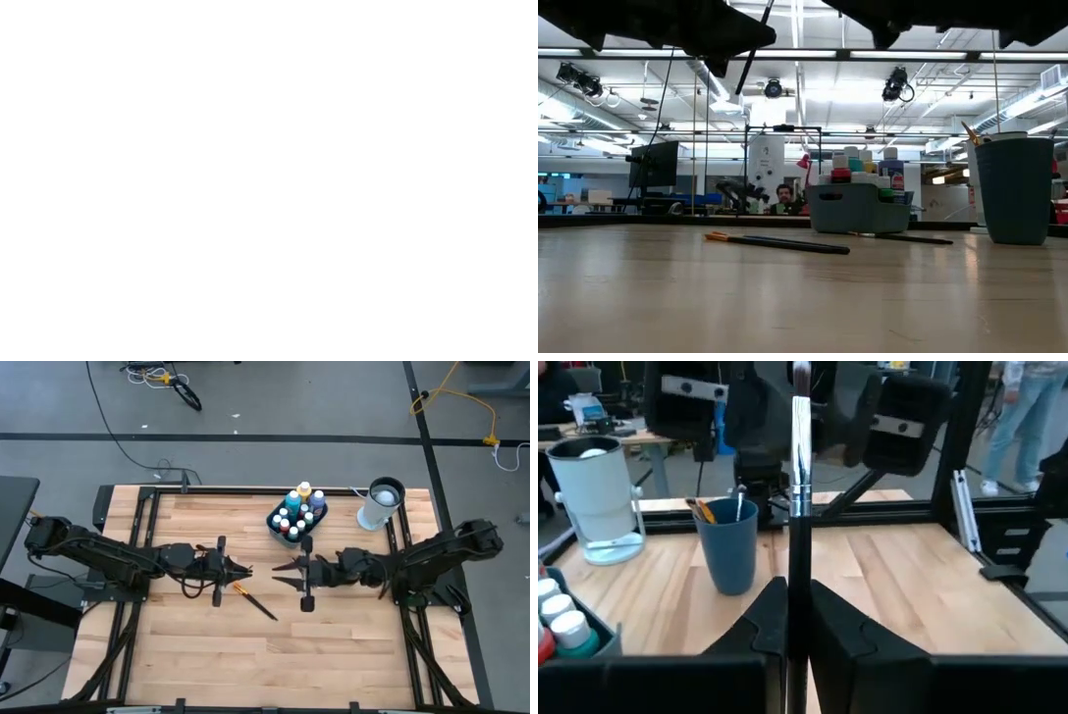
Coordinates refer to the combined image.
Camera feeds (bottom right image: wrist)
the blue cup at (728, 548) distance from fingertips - 30.4cm.
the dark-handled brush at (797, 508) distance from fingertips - 3.3cm.
